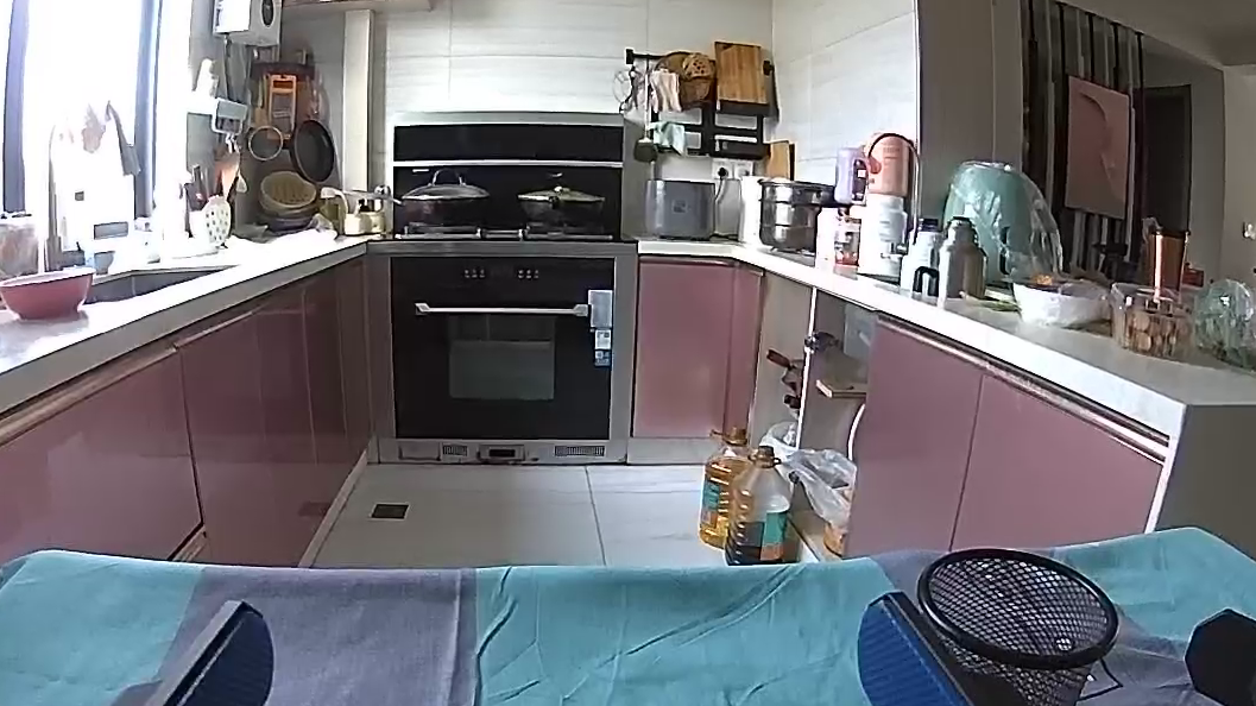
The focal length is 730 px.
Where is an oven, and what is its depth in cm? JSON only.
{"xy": [500, 345], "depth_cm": 240.3}
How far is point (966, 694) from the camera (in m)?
0.078
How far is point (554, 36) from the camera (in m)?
2.613
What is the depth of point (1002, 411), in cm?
91.4
